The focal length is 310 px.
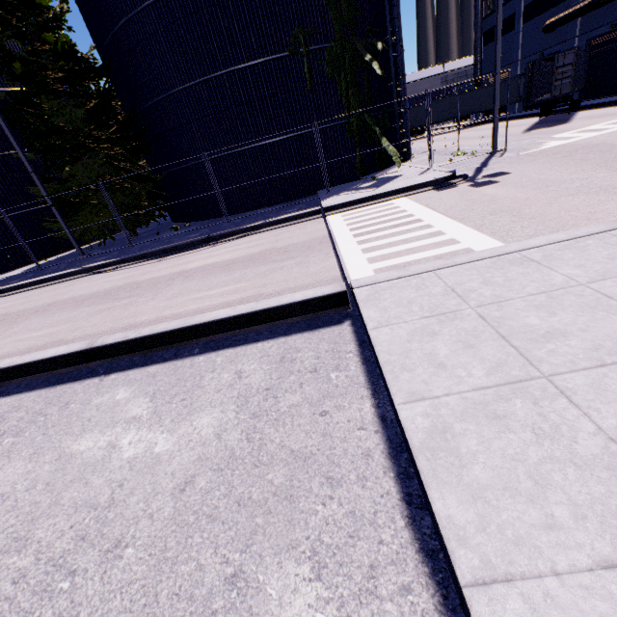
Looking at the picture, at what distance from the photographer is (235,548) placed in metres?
2.22

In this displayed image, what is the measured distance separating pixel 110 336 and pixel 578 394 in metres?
6.40

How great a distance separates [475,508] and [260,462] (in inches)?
74.7

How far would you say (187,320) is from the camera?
5.31 m

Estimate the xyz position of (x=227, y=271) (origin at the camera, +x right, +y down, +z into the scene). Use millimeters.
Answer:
(-2201, -1003, 8336)

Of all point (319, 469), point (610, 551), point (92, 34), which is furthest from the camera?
point (92, 34)

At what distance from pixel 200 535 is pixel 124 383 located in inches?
134

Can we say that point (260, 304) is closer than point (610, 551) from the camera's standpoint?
No

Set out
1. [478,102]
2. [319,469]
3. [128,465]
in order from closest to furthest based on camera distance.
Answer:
[319,469] < [128,465] < [478,102]

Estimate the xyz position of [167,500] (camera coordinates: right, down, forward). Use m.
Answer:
(-1.28, 1.74, 2.79)

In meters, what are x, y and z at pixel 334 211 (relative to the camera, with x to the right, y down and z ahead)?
(0.96, -3.64, 11.58)

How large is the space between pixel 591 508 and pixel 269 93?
1703cm

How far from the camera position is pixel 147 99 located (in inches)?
619

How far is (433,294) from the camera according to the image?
4160 millimetres

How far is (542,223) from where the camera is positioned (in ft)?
20.0

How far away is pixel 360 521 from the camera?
7.57 ft

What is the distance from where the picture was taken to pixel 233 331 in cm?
521

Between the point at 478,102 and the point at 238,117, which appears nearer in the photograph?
the point at 238,117

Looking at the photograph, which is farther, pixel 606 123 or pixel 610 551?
pixel 606 123

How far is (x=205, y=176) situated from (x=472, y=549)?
18.1 meters

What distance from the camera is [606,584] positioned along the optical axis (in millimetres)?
1452

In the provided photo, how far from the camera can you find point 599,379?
242 cm

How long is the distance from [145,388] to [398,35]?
20455 mm
